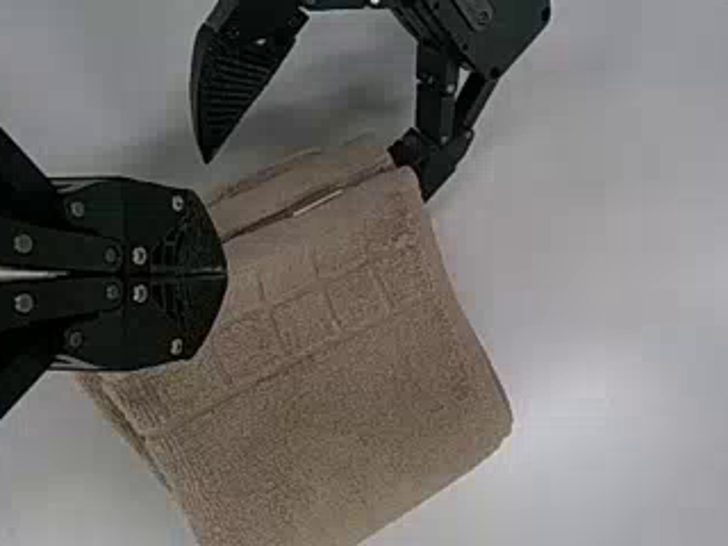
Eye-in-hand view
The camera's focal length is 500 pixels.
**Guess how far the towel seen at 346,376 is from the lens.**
The camera is 25.7 cm from the towel seen at 346,376.

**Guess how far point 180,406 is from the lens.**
The camera is 23.1 cm from point 180,406.

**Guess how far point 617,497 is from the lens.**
The camera is 38.8 cm from point 617,497.

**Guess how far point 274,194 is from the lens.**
The camera is 24.5 cm from point 274,194.

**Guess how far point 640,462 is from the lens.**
The camera is 39.4 cm from point 640,462.

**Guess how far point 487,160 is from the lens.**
The camera is 31.9 cm from point 487,160.

